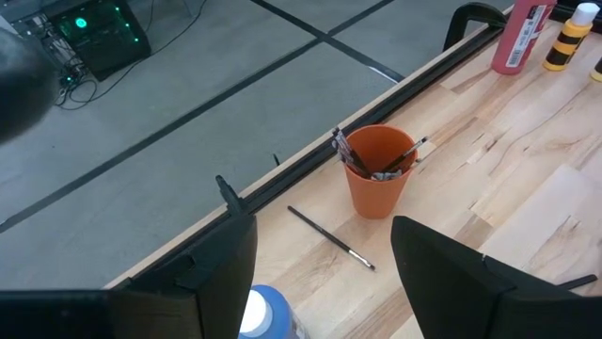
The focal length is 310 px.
Is the robot's tool lined up with the orange plastic cup at x=379, y=141, allowing 0.041 metres of error? Return a boolean. -> False
